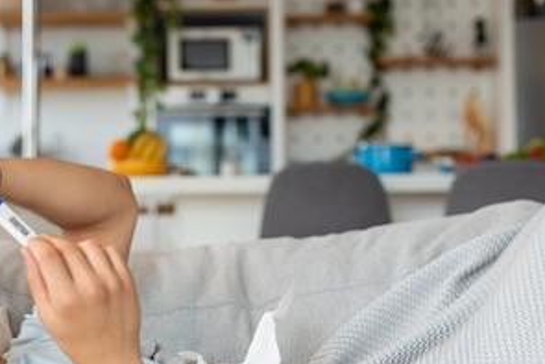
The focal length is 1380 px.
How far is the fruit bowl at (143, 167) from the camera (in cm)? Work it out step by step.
Endpoints: (110, 167), (169, 167)
Actual size ≈ 25.3 cm
Size in the image = 169 − 110 = 59 px
Depth = focal length × actual size / size in the image = 1380 × 25.3 / 59 = 591.8 cm
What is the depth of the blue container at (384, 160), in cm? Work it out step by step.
Endpoints: (352, 156), (415, 159)
Actual size ≈ 26.4 cm
Size in the image = √((415 − 352)² + (159 − 156)²) = 63 px
Depth = focal length × actual size / size in the image = 1380 × 26.4 / 63 = 578.3 cm
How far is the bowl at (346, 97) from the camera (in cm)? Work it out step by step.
Endpoints: (326, 97), (370, 97)
Actual size ≈ 25.7 cm
Size in the image = 370 − 326 = 44 px
Depth = focal length × actual size / size in the image = 1380 × 25.7 / 44 = 806.0 cm
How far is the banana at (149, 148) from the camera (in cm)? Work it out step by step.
Endpoints: (129, 146), (167, 145)
Actual size ≈ 17.0 cm
Size in the image = √((167 − 129)² + (146 − 145)²) = 38 px
Depth = focal length × actual size / size in the image = 1380 × 17.0 / 38 = 617.4 cm
